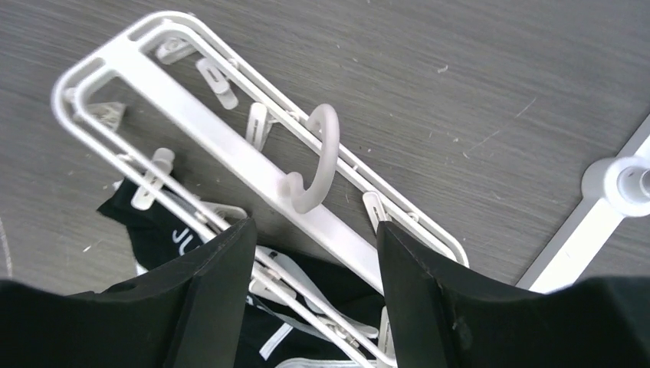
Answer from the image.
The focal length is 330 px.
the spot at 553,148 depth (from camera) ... 0.326 m
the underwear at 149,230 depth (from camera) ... 0.281 m
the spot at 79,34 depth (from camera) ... 0.313 m
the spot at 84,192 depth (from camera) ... 0.302 m
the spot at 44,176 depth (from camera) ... 0.301 m
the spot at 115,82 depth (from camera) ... 0.311 m
